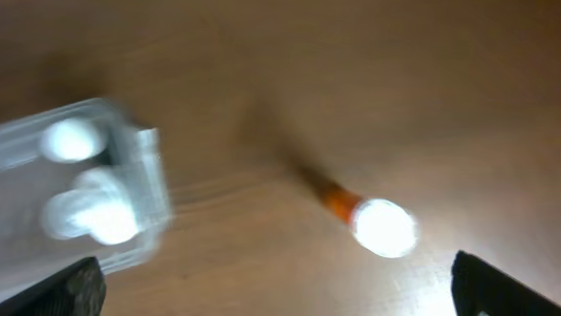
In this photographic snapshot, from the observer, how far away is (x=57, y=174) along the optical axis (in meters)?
0.347

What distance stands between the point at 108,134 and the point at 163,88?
10.8 cm

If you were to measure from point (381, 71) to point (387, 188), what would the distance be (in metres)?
0.124

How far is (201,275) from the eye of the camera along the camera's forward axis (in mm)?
356

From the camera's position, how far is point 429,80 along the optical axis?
0.367 meters

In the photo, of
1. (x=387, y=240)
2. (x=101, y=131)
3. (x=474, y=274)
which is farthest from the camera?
(x=101, y=131)

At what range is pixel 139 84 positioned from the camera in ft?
1.157

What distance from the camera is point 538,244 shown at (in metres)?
0.372

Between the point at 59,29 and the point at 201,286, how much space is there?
1.026 feet

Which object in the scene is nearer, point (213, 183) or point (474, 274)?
point (474, 274)

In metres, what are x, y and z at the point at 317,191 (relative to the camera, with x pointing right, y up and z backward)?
(0.038, -0.035, -0.361)

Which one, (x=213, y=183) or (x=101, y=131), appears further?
(x=213, y=183)

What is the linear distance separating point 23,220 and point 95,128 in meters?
0.186

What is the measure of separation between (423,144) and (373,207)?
17.0cm

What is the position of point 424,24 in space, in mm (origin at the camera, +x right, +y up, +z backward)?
(153, 143, -367)

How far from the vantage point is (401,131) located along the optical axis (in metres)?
0.366

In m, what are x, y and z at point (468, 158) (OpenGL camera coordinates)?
(0.199, 0.000, -0.369)

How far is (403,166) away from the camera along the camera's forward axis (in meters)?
0.366

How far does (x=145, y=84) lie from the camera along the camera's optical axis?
353 millimetres

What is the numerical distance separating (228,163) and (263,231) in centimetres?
8.1

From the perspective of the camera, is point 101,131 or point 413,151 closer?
point 101,131

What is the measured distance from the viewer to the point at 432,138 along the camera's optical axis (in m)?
0.367

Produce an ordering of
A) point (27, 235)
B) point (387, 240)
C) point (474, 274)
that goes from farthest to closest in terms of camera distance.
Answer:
1. point (27, 235)
2. point (387, 240)
3. point (474, 274)
